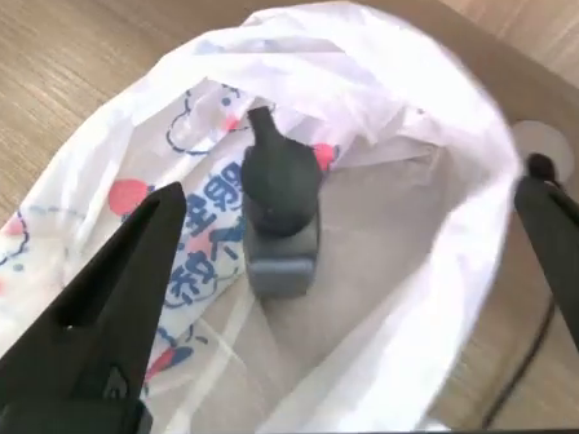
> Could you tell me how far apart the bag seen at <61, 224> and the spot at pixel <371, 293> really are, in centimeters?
It comes to 19.7 centimeters.
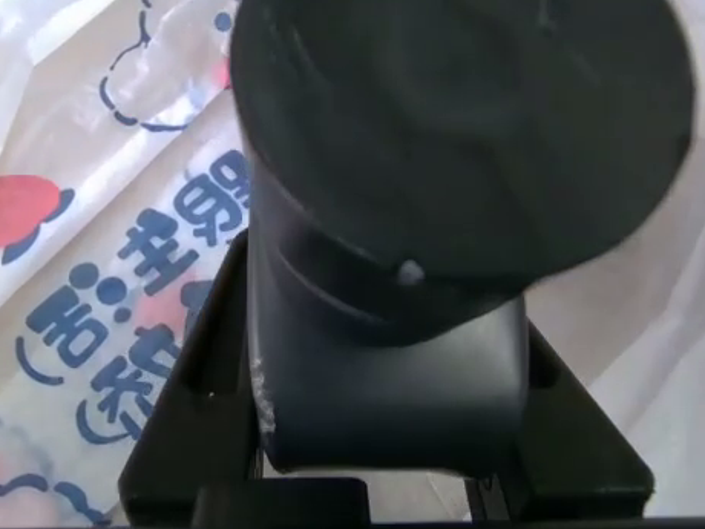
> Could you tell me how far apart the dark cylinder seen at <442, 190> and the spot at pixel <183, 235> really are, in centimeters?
It comes to 13.7 centimeters.
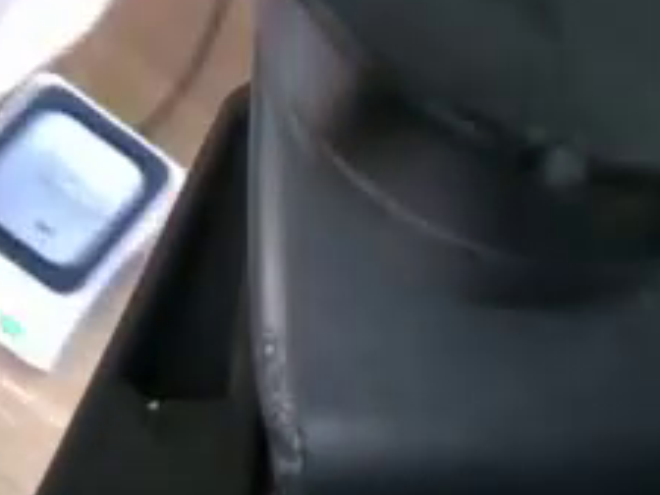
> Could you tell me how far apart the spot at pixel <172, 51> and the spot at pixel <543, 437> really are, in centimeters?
It comes to 57.8 centimeters.
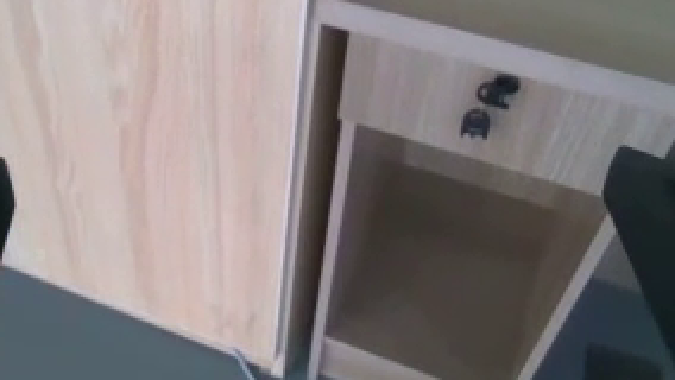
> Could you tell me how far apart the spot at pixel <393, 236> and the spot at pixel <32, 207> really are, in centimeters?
It comes to 54.0 centimeters.
